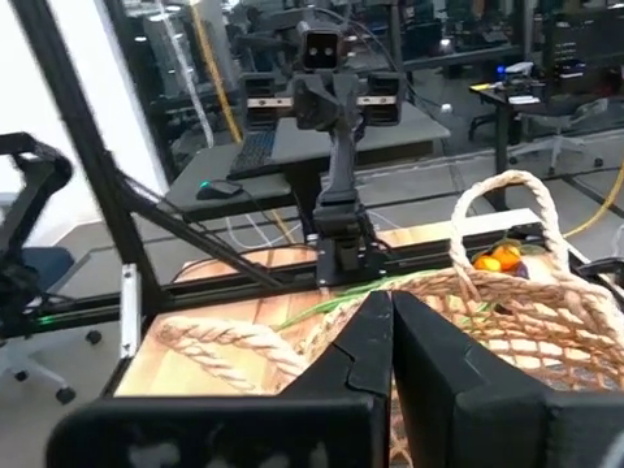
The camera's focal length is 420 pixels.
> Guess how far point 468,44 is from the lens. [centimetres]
Estimated at 333.8 centimeters.
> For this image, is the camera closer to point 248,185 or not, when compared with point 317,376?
no
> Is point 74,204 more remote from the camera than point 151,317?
yes
